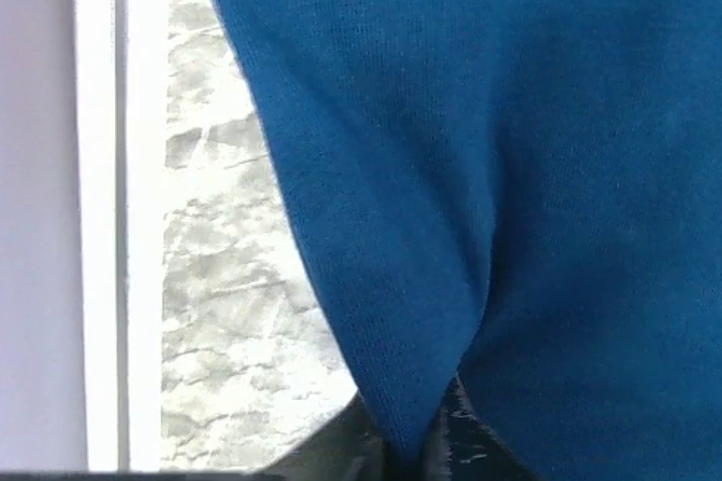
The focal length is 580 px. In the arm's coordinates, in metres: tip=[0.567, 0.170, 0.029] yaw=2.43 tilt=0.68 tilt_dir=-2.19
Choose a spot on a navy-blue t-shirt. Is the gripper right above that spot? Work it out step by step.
Navy-blue t-shirt: pixel (601, 186)
Going straight down, the gripper lands at: (424, 368)
Error right in the image ≈ 0.043 m
Error up in the image ≈ 0.049 m
Image right, in the arm's axes = (cos(yaw), sin(yaw)) = (cos(2.43), sin(2.43)) = (-0.757, 0.653)
Image up, in the arm's axes = (-sin(yaw), cos(yaw)) = (-0.653, -0.757)
Move = error right × image right + error up × image up = 0.043 × (-0.757, 0.653) + 0.049 × (-0.653, -0.757) = (-0.065, -0.009) m
Target = tip + move = (0.567, 0.170) + (-0.065, -0.009) = (0.502, 0.161) m
Distance to move = √((-0.065)² + (-0.009)²) = 0.066 m
Lined up (within 0.02 m)? 0.066 ≥ 0.02, so no
